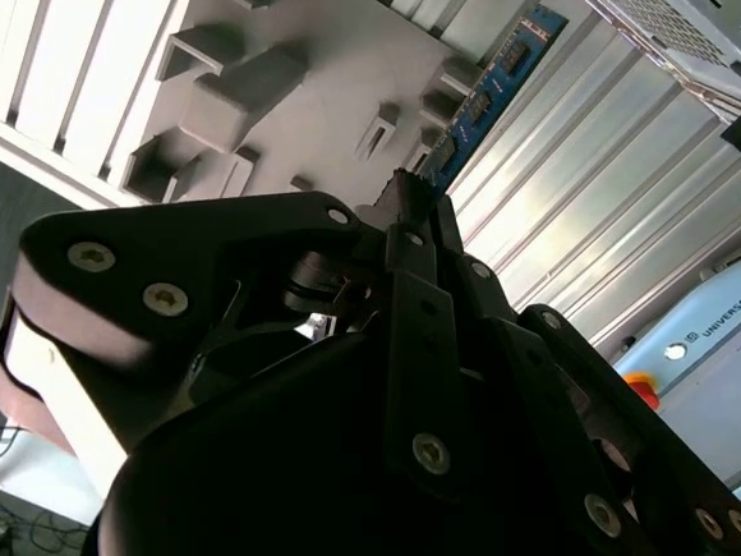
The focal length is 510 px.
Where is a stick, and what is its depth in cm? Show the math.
Pixel: (492, 88)
Edge pixels: (430, 180), (551, 10)
Apparent size = sqrt((551 - 430)^2 + (180 - 10)^2) = 209 px
Physical size ≈ 6.0 cm
Depth = focal length * physical size / apparent size = 510 * 6.0 / 209 = 14.6 cm
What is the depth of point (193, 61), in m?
0.356
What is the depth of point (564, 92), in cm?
35.3
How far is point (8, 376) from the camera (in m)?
0.085
